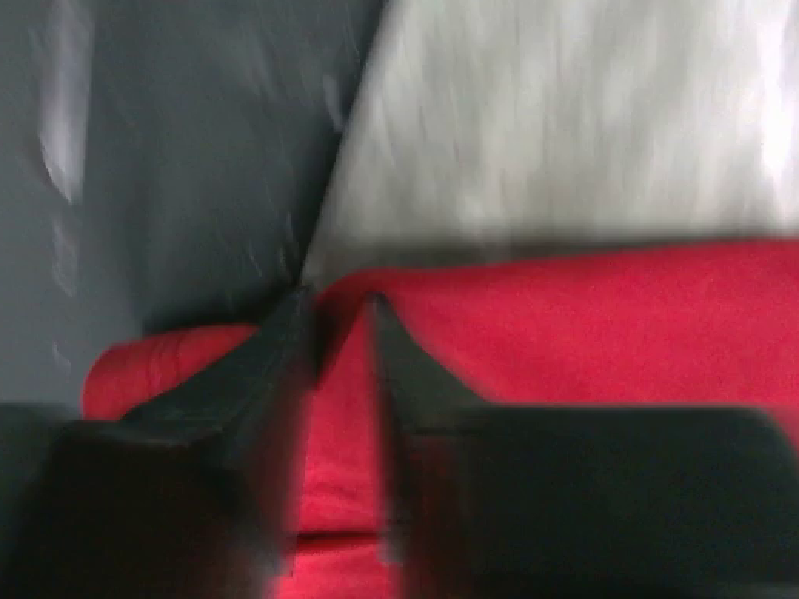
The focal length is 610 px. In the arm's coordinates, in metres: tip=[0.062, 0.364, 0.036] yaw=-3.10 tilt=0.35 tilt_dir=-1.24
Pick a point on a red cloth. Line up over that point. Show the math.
Red cloth: pixel (733, 322)
Spot straight below the gripper: (350, 249)
Offset right in the picture ≈ 0.101 m
Offset up in the picture ≈ -0.009 m
Picture right, in the arm's axes = (cos(yaw), sin(yaw)) = (cos(-3.10), sin(-3.10)) = (-0.999, -0.042)
Picture up, in the arm's axes = (-sin(yaw), cos(yaw)) = (0.042, -0.999)
Move = offset right * picture right + offset up * picture up = 0.101 * (-0.999, -0.042) + (-0.009) * (0.042, -0.999) = (-0.101, 0.005) m
New position = tip + move = (0.062, 0.364) + (-0.101, 0.005) = (-0.039, 0.369) m
Distance to move = sqrt((-0.101)^2 + 0.005^2) = 0.101 m
Lined up before moving (within 0.02 m)? 0.101 >= 0.02, so no
